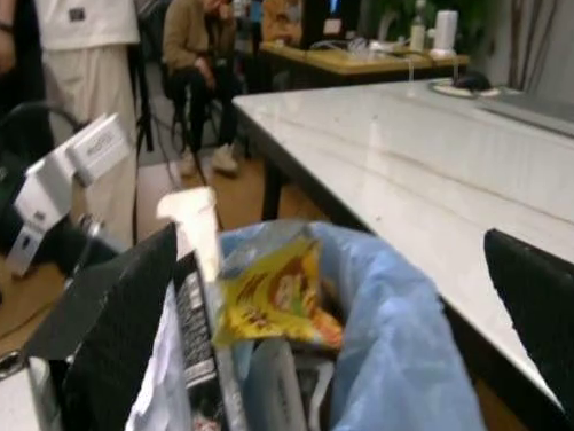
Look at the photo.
- pixel (174, 154) depth: 2.993m
- depth to pixel (124, 323): 0.089m
- pixel (451, 237) to pixel (531, 70) dist: 2.695m
